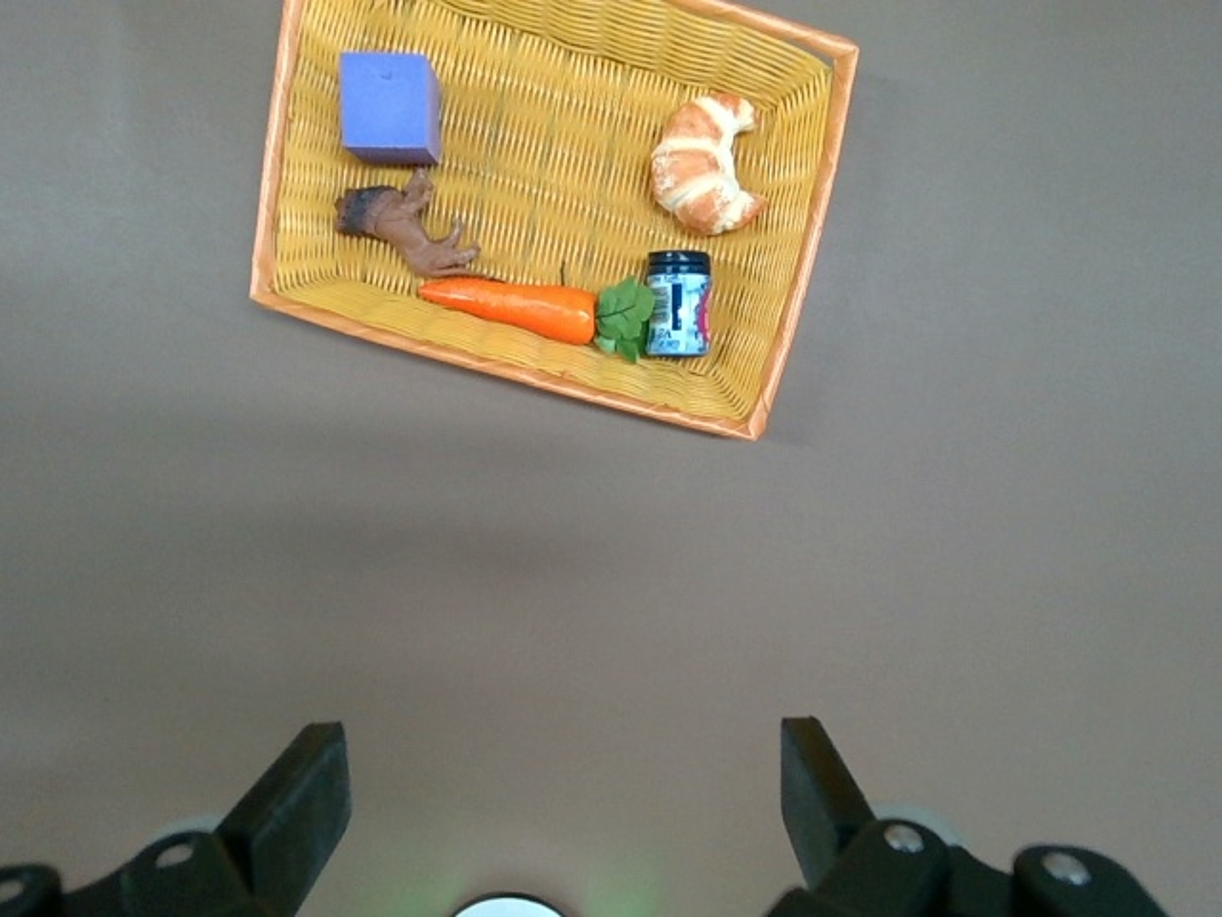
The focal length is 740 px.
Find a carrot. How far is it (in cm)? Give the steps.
Position in the image: (558, 314)
Opposite edges: (423, 285), (594, 320)
Apparent size = sqrt((594 - 423)^2 + (320 - 285)^2) = 175 px
True size ≈ 13.8 cm
Depth = focal length * true size / apparent size = 740 * 13.8 / 175 = 58.4 cm
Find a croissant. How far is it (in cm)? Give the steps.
Position in the image: (697, 190)
Opposite edges: (696, 101), (715, 233)
Apparent size = sqrt((715 - 696)^2 + (233 - 101)^2) = 133 px
True size ≈ 9.6 cm
Depth = focal length * true size / apparent size = 740 * 9.6 / 133 = 53.4 cm
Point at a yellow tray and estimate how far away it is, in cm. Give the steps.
Position in the image: (562, 90)
Opposite edges: (272, 110), (818, 241)
Apparent size = sqrt((818 - 272)^2 + (241 - 110)^2) = 561 px
True size ≈ 39.4 cm
Depth = focal length * true size / apparent size = 740 * 39.4 / 561 = 52.0 cm
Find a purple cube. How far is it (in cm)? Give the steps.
Position in the image: (388, 90)
Opposite edges: (340, 108), (438, 108)
Apparent size = 438 - 340 = 98 px
True size ≈ 6.6 cm
Depth = focal length * true size / apparent size = 740 * 6.6 / 98 = 49.8 cm
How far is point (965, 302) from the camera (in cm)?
59.8
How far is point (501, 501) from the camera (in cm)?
61.8
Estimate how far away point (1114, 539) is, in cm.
63.1
